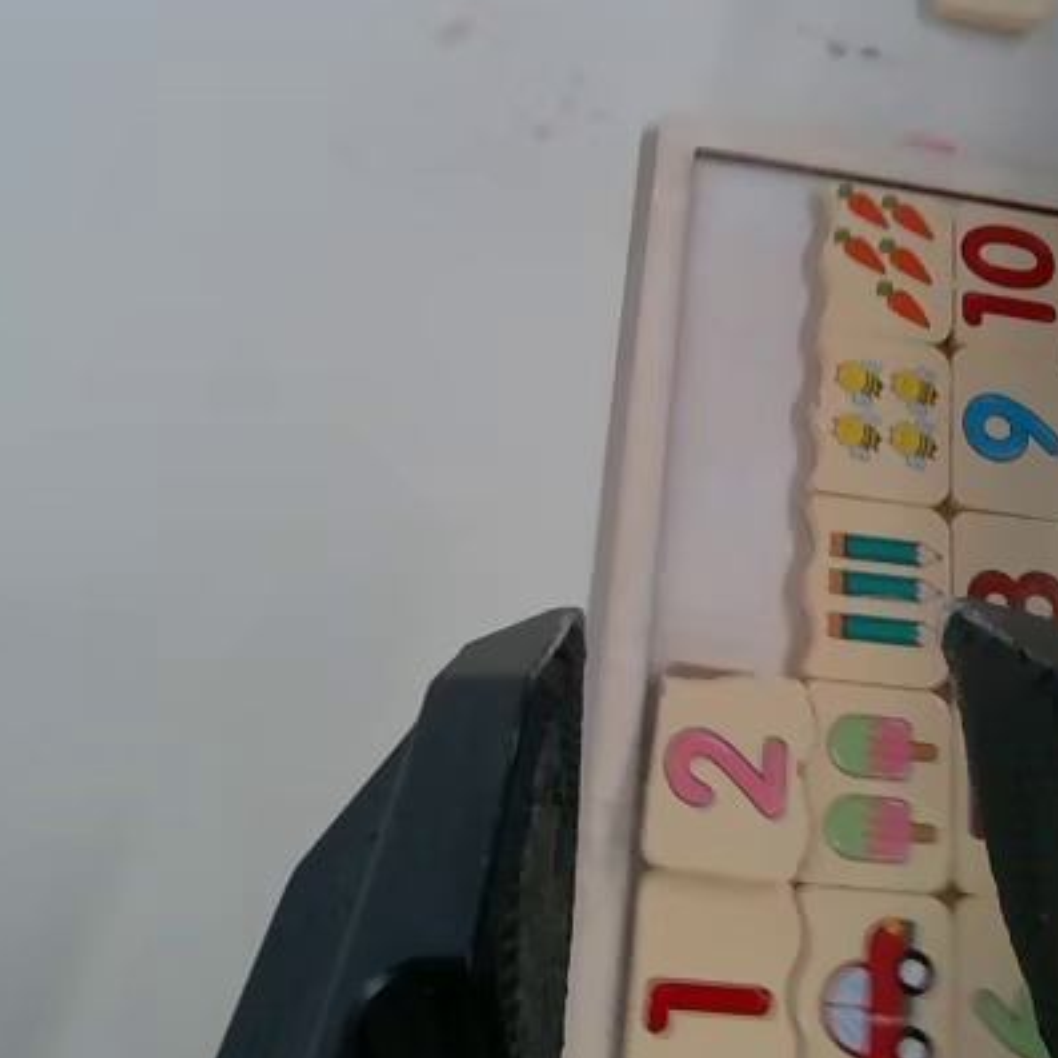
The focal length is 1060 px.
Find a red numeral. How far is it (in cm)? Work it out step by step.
Position in the image: (664, 995)
Edge pixels: (646, 1007), (771, 1007)
Apparent size = 771 - 646 = 125 px
Real size ≈ 2.1 cm
Distance = focal length · real size / apparent size = 1060 · 2.1 / 125 = 17.8 cm
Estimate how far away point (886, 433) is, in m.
0.208
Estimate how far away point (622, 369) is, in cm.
20.7
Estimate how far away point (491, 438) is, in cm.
19.9
